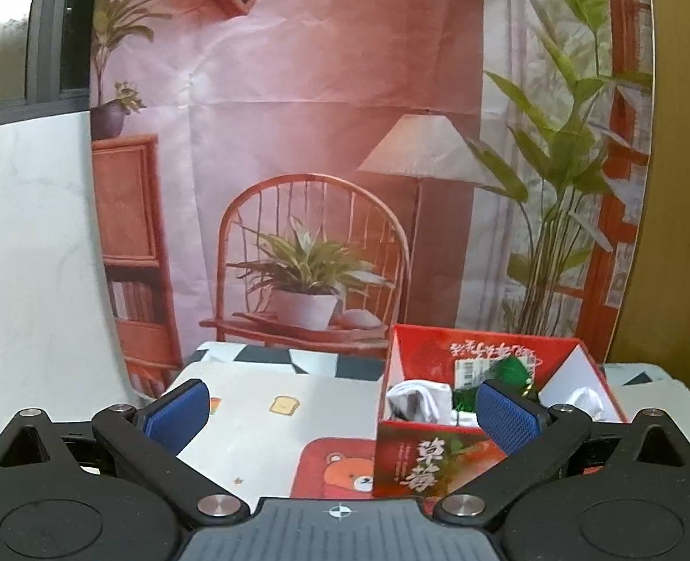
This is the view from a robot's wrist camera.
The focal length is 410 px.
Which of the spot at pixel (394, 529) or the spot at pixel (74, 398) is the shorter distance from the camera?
The spot at pixel (394, 529).
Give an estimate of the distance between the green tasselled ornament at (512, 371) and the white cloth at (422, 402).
22.2 cm.
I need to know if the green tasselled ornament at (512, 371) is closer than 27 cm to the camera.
No.
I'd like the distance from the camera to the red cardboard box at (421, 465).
41.4 cm.
